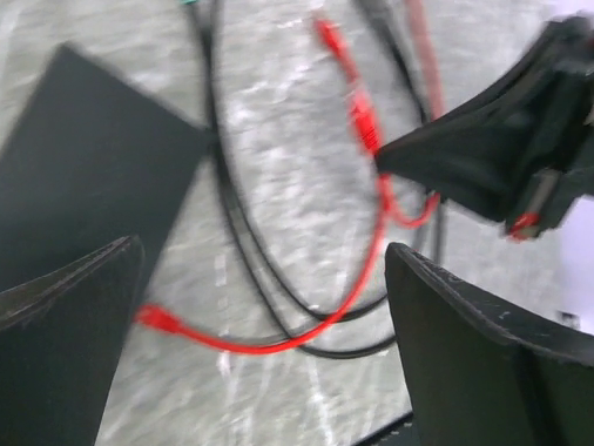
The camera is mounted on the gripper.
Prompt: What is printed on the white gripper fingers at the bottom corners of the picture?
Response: The gripper fingers are black, not white.

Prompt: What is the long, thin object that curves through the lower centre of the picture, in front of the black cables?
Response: A red cable

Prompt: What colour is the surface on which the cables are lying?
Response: The surface is a mottled grey.

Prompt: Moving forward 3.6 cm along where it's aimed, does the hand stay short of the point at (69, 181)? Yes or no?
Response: yes

